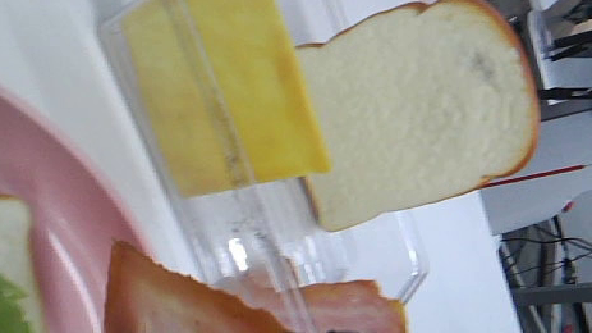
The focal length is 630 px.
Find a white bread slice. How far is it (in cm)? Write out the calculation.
Location: (422, 90)
Edge pixels: (384, 12), (439, 199)
Size in the image = sqrt((439 - 384)**2 + (199 - 12)**2) = 195 px
Real size ~ 10.0 cm
Depth = focal length * real size / size in the image = 630 * 10.0 / 195 = 32.3 cm
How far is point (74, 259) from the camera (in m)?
0.217
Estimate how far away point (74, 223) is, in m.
0.213
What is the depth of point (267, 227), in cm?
25.6
